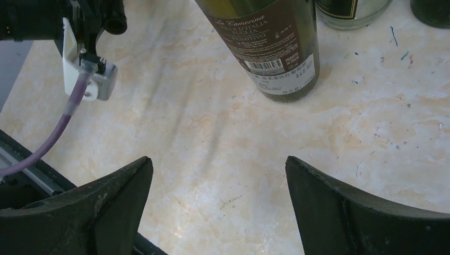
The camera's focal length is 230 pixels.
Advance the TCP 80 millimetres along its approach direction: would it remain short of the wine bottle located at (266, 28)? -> No.
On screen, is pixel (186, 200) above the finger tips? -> No.
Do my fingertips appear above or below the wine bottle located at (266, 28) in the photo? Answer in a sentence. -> In the photo, the fingertips are below the wine bottle located at (266, 28).
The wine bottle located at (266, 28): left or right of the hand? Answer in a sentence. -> The wine bottle located at (266, 28) lies to the gripper's right.
